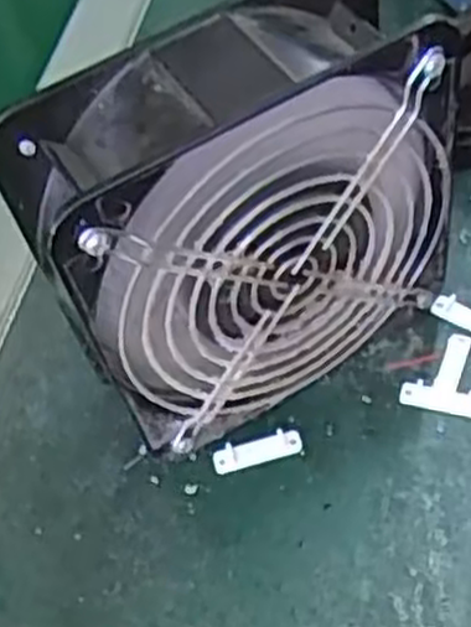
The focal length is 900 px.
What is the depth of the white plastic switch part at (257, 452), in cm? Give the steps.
Opposite edges: (212, 463), (301, 437)
Real size ≈ 3.9 cm
Size in pixels = √((301 − 212)² + (463 − 437)²) = 93 px
Depth = focal length × real size ÷ size in pixels = 900 × 3.9 ÷ 93 = 37.7 cm
